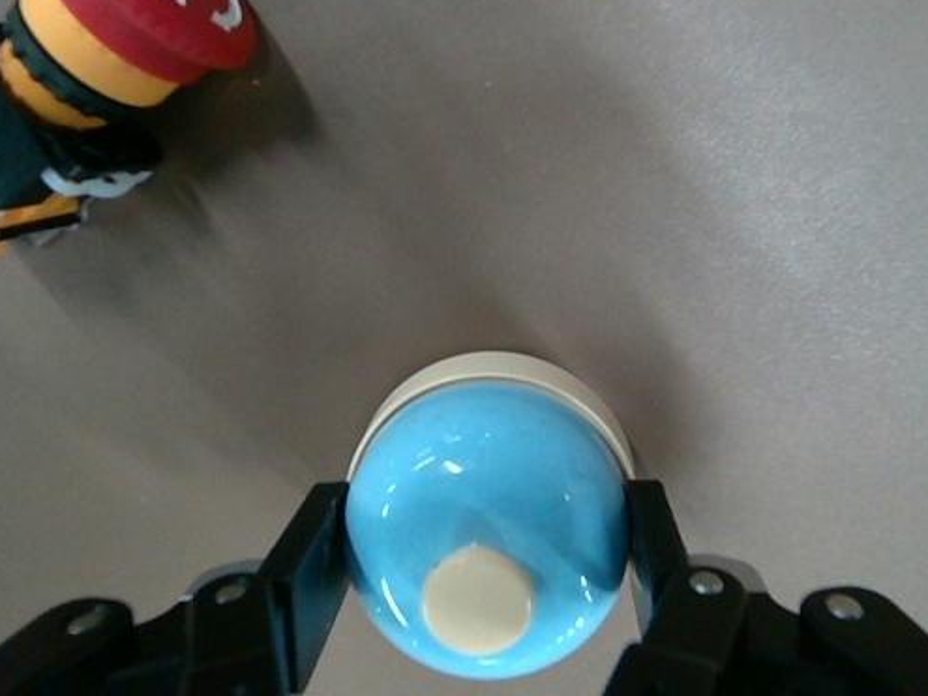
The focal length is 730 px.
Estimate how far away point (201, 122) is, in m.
0.15
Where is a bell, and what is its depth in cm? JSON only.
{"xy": [488, 528], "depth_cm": 12.4}
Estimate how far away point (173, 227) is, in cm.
15.9
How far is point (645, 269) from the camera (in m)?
0.15
